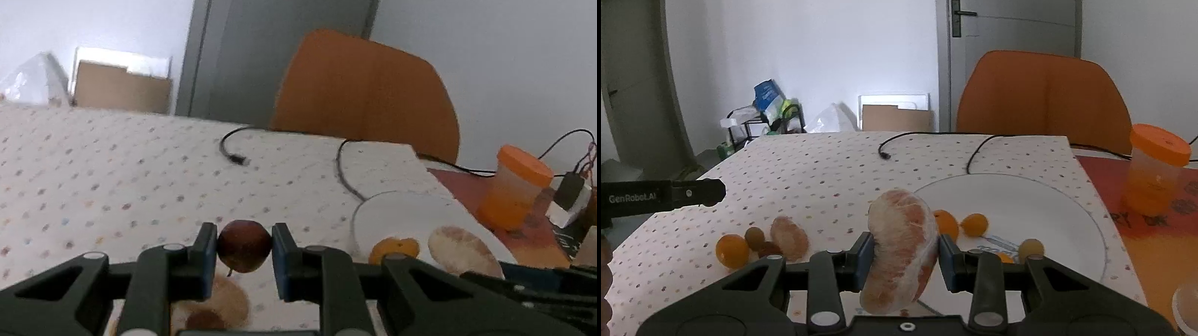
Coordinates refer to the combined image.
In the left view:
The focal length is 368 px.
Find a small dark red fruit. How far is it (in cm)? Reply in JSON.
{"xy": [244, 245], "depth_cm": 13.6}
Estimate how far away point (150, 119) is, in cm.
50.2
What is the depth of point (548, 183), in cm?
39.3
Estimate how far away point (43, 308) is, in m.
0.063
